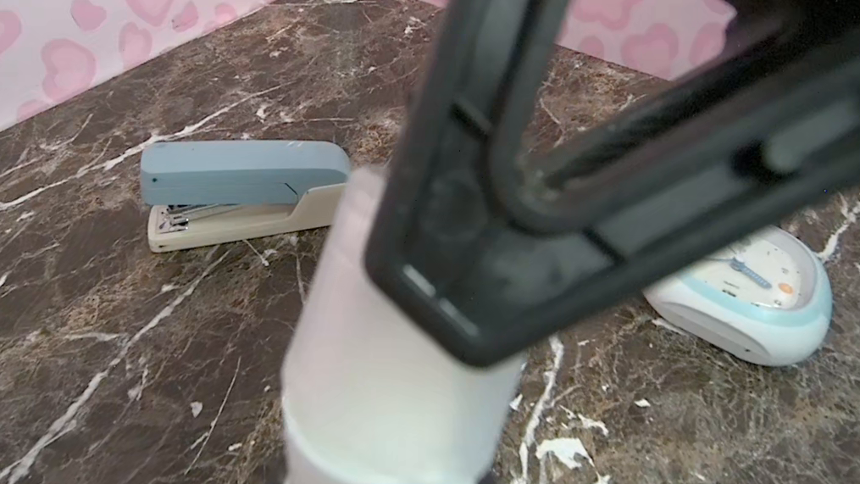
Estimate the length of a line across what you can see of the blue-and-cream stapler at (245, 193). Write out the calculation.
Physical size ≈ 6.6 cm
Edges: (244, 140), (246, 238)
Apparent size = √((246 - 244)² + (238 - 140)²) = 98 px
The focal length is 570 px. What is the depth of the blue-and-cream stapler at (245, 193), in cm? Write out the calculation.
Distance = focal length × physical size / apparent size = 570 × 6.6 / 98 = 38.4 cm
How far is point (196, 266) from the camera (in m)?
0.395
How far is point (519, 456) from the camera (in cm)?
29.7
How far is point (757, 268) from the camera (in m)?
0.340
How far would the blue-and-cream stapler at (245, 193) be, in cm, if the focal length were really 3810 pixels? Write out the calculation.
Distance = focal length × physical size / apparent size = 3810 × 6.6 / 98 = 256.6 cm
